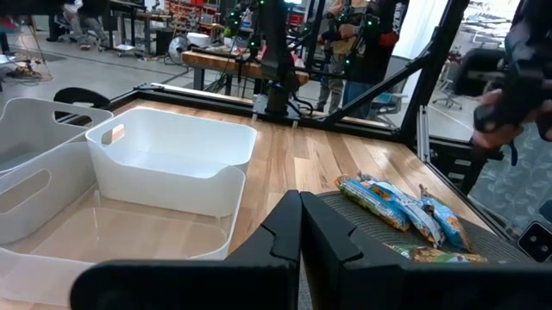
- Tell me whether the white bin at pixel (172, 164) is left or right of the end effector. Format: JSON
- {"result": "left"}
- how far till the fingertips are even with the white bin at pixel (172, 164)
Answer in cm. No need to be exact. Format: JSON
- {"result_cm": 31}
